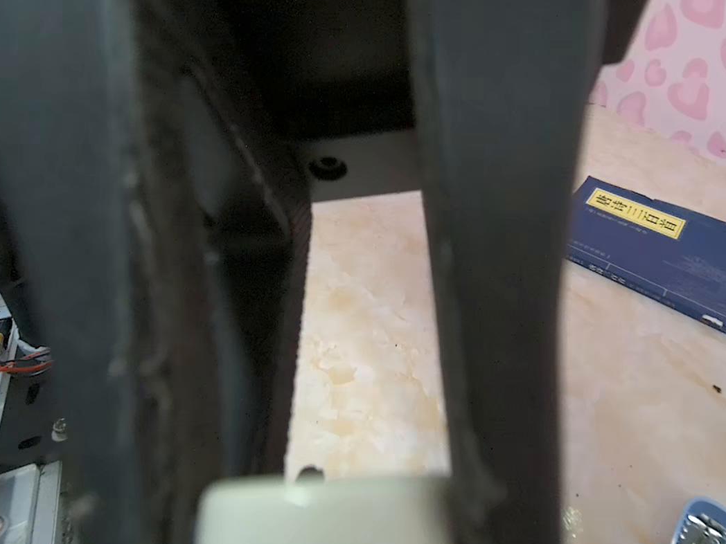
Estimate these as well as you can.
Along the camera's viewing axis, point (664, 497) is 27.5 centimeters out.
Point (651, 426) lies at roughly 30.8 centimeters from the camera.
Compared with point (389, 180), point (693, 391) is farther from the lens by 23.1 centimeters.
